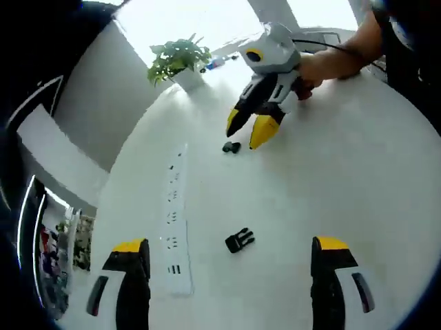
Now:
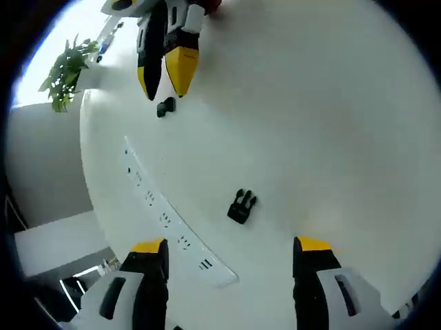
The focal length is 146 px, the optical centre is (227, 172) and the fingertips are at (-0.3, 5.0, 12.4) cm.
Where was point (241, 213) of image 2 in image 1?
[237, 244]
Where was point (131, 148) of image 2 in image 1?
[185, 155]
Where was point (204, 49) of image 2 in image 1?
[283, 124]
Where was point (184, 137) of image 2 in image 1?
[231, 174]
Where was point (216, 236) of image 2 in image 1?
[203, 252]
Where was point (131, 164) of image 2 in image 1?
[177, 165]
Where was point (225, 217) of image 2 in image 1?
[222, 242]
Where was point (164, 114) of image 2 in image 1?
[227, 151]
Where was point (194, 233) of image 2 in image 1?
[186, 240]
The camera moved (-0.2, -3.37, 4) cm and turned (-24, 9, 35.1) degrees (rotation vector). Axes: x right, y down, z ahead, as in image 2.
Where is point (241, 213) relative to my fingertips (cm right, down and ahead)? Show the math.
Match in image 1: (237, 244)
Lens distortion: too large to triangulate
Depth ≈ 12.9 cm
Right of the camera = (x − centre x) × depth / focal length = (241 − 227) × 12.9 / 146 = 1.2 cm
Down from the camera = (y − centre y) × depth / focal length = (213 − 172) × 12.9 / 146 = 3.6 cm
From the fingertips = (right, down, depth) − fingertips = (1.2, 3.6, 12.9) − (-0.3, 5.0, 12.4) = (1.5, -1.4, 0.5) cm
Between the fingers? maybe
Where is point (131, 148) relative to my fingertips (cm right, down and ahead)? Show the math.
Match in image 1: (185, 155)
Lens distortion: too large to triangulate
Depth ≈ 21.3 cm
Right of the camera ≈ -16.7 cm
Down from the camera ≈ -4.2 cm
From the fingertips = (right, down, depth) − fingertips = (-16.7, -4.2, 21.3) − (-0.3, 5.0, 12.4) = (-16.4, -9.2, 8.9) cm
Between the fingers? no
